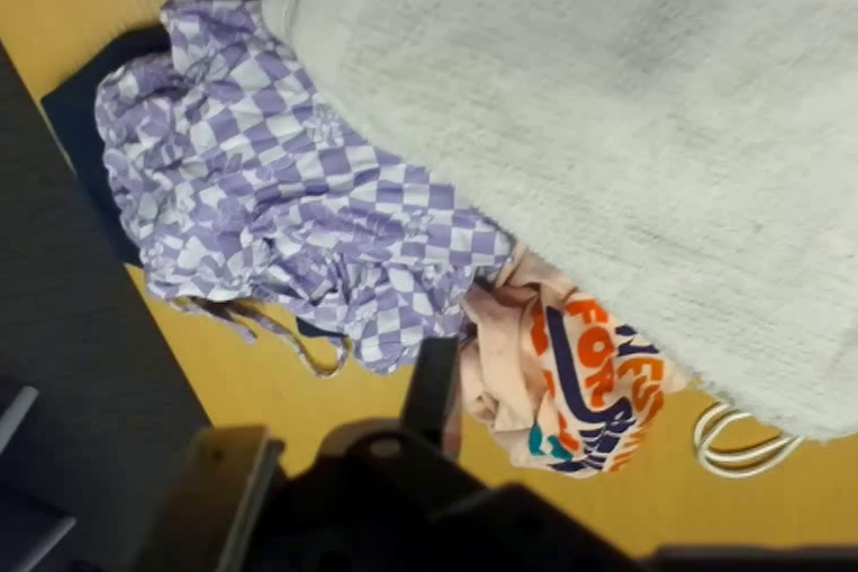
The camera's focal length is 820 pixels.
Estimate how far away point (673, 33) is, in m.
0.33
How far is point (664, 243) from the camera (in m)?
0.39
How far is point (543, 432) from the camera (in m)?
0.58
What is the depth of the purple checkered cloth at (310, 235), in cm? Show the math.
Real size ≈ 24.8 cm
Endpoints: (163, 7), (396, 367)
Size in the image = √((396 - 163)² + (367 - 7)²) = 429 px
Depth = focal length × real size / size in the image = 820 × 24.8 / 429 = 47.4 cm
